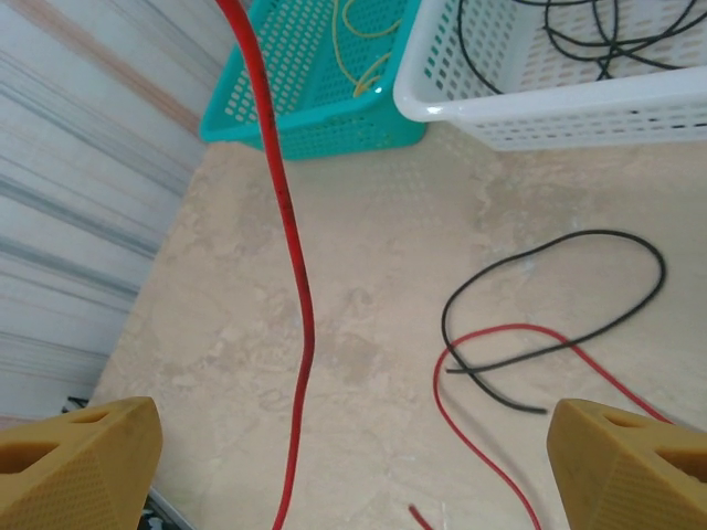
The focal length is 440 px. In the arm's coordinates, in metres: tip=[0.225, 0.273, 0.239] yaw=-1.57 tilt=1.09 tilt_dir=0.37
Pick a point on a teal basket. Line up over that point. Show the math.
Teal basket: pixel (323, 122)
Where the gripper would land: (574, 472)
Offset right in the picture ≈ -0.116 m
Offset up in the picture ≈ 0.264 m
Picture right, in the arm's axes = (cos(yaw), sin(yaw)) = (cos(-1.57), sin(-1.57)) = (0.001, -1.000)
Picture up, in the arm's axes = (-sin(yaw), cos(yaw)) = (1.000, 0.001)
Move = offset right * picture right + offset up * picture up = -0.116 * (0.001, -1.000) + 0.264 * (1.000, 0.001) = (0.264, 0.116) m
Target = tip + move = (0.225, 0.273) + (0.264, 0.116) = (0.489, 0.389) m
Length of the move = sqrt(0.264^2 + 0.116^2) = 0.288 m
Lined up before moving (within 0.02 m)? 0.288 >= 0.02, so no
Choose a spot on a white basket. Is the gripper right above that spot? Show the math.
White basket: pixel (550, 105)
Where the gripper would land: (574, 472)
Offset right in the picture ≈ 0.049 m, after correcting for the viewing angle (in raw pixels, the point is left of the landing spot)
Offset up in the picture ≈ 0.176 m
Picture right, in the arm's axes = (cos(yaw), sin(yaw)) = (cos(-1.57), sin(-1.57)) = (0.001, -1.000)
Picture up, in the arm's axes = (-sin(yaw), cos(yaw)) = (1.000, 0.001)
Move = offset right * picture right + offset up * picture up = 0.049 * (0.001, -1.000) + 0.176 * (1.000, 0.001) = (0.176, -0.049) m
Target = tip + move = (0.225, 0.273) + (0.176, -0.049) = (0.401, 0.224) m
Length of the move = sqrt(0.176^2 + (-0.049)^2) = 0.183 m
Lined up (within 0.02 m)? 0.183 >= 0.02, so no
